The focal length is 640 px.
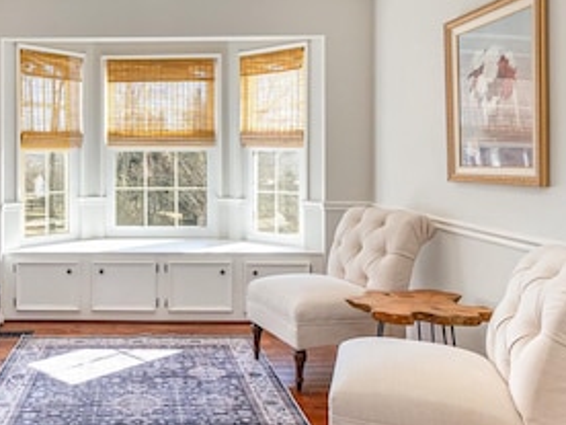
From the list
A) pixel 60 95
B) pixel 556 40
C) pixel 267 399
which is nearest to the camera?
pixel 556 40

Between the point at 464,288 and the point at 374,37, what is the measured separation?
2037mm

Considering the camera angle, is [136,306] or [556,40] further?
[136,306]

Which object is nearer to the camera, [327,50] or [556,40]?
[556,40]

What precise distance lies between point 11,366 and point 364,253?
7.13ft

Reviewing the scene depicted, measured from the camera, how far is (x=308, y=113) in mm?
4910

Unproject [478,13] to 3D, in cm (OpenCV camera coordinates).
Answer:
(90, -95, 319)

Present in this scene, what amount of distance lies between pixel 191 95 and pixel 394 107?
1.66 m

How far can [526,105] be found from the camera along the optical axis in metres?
2.92

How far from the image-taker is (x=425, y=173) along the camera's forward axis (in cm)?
397

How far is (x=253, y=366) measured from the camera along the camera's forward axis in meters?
3.89

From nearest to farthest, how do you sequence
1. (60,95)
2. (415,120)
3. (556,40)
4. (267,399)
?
(556,40) < (267,399) < (415,120) < (60,95)

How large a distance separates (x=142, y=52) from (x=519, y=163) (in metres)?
3.14

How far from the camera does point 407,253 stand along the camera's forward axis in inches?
146

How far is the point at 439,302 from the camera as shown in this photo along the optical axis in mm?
3187

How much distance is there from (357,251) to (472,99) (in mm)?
1199

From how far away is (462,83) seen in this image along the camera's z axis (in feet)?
11.1

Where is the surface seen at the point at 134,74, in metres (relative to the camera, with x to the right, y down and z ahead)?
(-1.22, -1.13, 5.04)

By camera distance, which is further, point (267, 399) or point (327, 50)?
point (327, 50)

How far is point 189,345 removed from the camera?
420 centimetres

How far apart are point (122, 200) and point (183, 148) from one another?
672mm

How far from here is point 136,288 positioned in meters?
4.67

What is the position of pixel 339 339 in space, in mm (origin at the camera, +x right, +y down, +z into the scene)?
(271, 668, 3604)
